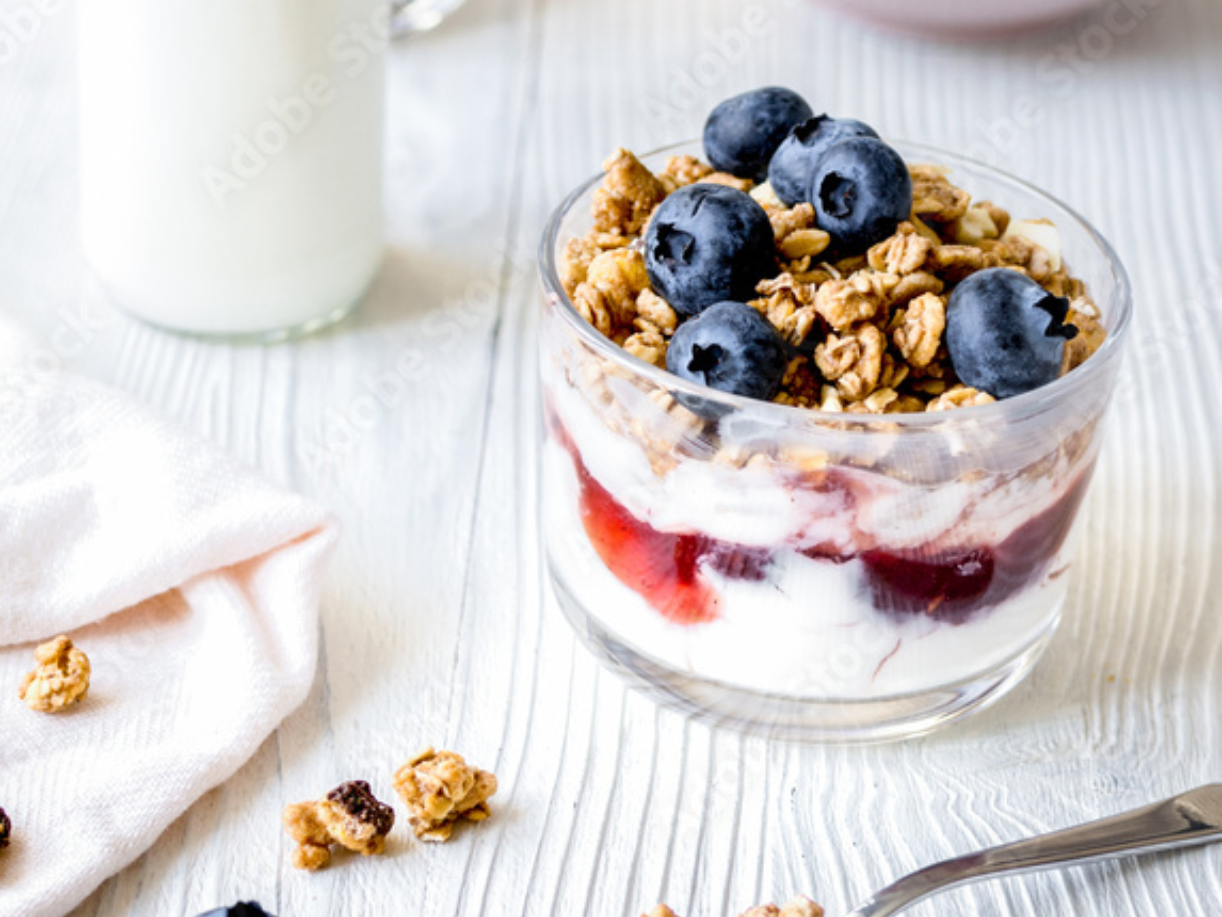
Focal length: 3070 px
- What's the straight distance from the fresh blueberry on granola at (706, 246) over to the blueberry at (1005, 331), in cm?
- approx 5 cm
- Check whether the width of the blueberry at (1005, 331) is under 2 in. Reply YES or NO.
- YES
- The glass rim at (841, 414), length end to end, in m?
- Approximately 0.08 m.
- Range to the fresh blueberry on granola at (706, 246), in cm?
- Estimated at 45 cm.
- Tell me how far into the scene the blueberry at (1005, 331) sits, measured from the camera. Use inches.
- Roughly 17 in.
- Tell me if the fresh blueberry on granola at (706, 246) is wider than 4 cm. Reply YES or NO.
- NO
